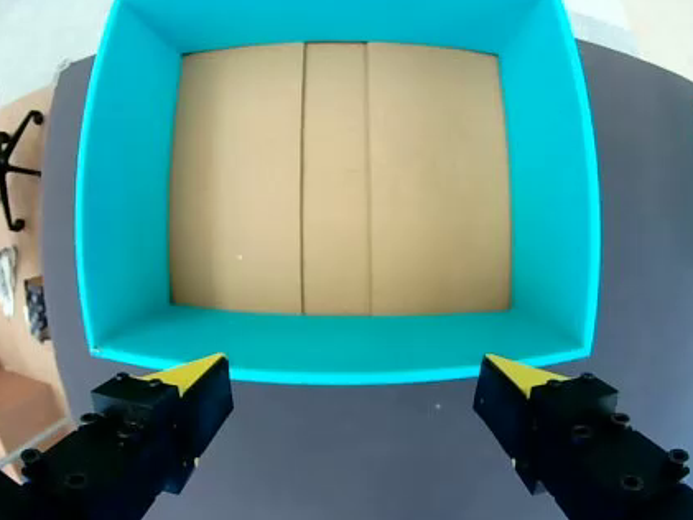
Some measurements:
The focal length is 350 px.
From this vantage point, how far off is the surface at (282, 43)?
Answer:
The camera is 31.3 centimeters from the surface at (282, 43).
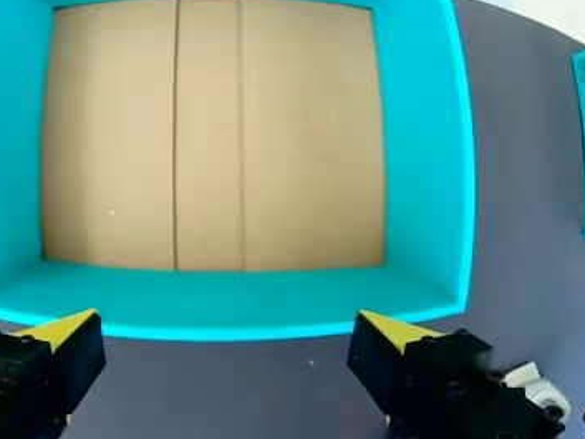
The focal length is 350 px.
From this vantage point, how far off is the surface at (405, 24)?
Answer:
The camera is 27.4 centimeters from the surface at (405, 24).
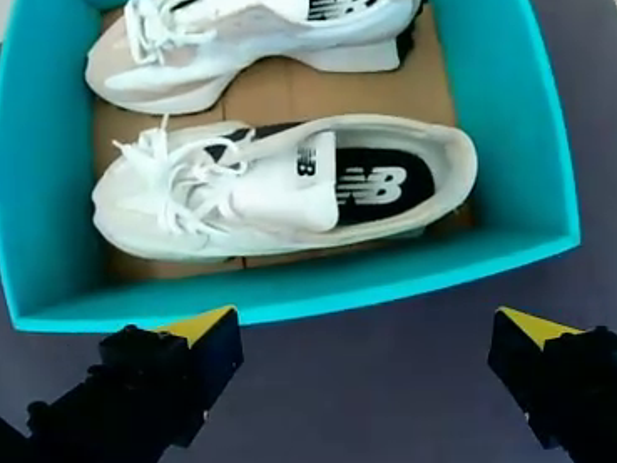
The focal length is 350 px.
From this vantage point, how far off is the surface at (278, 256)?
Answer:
The camera is 30.3 centimeters from the surface at (278, 256).
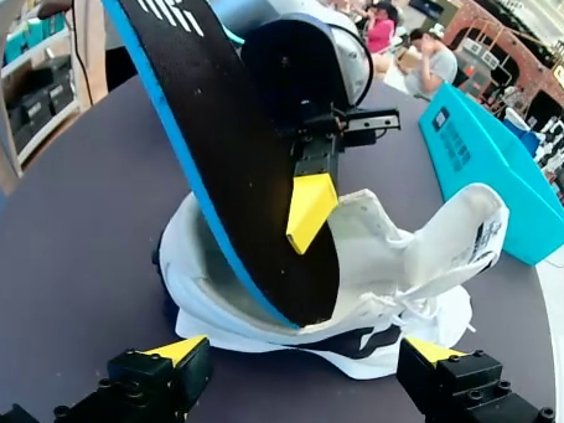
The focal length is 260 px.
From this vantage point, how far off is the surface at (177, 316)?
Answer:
The camera is 17.7 centimeters from the surface at (177, 316).
